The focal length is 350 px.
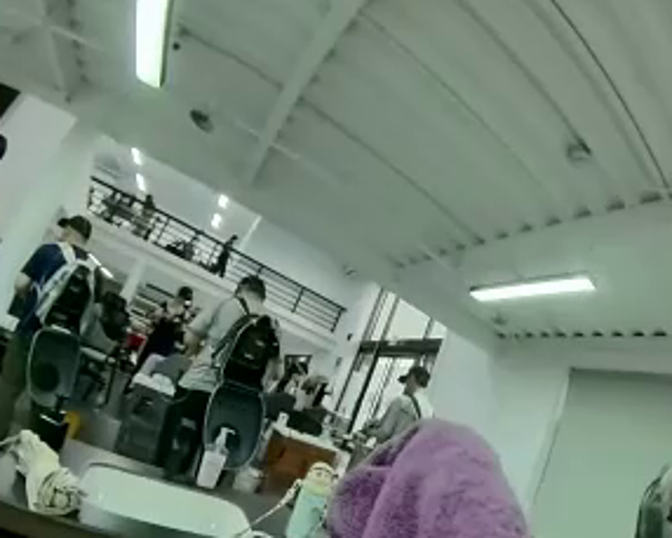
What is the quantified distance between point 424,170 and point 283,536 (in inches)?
95.08

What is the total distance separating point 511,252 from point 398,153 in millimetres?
1159

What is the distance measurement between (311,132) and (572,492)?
164.27 inches

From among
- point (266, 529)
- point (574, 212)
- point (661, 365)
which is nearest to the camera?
point (266, 529)

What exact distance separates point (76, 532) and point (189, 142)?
3.420 metres

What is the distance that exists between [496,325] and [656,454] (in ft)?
8.013

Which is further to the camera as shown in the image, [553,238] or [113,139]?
[113,139]

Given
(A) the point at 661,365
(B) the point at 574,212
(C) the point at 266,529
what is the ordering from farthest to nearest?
(A) the point at 661,365
(B) the point at 574,212
(C) the point at 266,529

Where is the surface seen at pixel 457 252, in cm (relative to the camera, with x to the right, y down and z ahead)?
(113.1, -18.6, 329.0)

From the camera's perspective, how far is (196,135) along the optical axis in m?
3.275

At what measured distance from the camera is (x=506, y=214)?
253.1 centimetres

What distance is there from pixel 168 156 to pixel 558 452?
16.357ft

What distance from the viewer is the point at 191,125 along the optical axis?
3.152 meters

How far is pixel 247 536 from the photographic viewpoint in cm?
69.3

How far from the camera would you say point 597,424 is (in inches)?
113.80

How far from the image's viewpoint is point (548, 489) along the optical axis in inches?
112.86

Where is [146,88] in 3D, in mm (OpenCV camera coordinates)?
(-1553, -1546, 2834)

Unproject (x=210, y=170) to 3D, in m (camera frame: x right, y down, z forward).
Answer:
(-1.172, -0.949, 3.401)

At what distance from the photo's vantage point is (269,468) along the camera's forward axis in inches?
112.35

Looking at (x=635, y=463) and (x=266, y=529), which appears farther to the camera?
(x=635, y=463)

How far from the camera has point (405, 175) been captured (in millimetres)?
2687

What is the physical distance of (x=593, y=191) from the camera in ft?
6.278

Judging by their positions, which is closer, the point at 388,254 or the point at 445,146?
the point at 445,146
